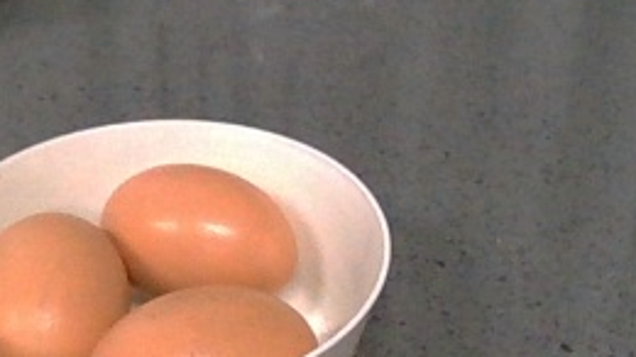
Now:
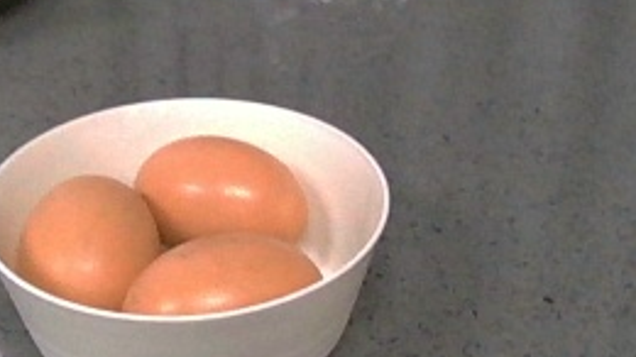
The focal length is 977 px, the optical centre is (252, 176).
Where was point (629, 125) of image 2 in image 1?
out of view
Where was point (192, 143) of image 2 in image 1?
[165, 172]
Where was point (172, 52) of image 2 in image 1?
[148, 55]
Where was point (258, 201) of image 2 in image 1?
[240, 240]
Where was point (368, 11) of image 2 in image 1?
[358, 7]
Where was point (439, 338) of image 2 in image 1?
out of view
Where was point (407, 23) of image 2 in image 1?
[401, 21]
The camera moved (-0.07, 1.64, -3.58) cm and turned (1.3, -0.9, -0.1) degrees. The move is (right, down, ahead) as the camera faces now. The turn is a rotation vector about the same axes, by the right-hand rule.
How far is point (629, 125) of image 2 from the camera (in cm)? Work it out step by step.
Match in image 1: out of view, so can't triangulate
Depth ≈ 41.5 cm
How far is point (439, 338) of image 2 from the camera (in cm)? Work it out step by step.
Match in image 1: out of view, so can't triangulate
Depth ≈ 29.8 cm
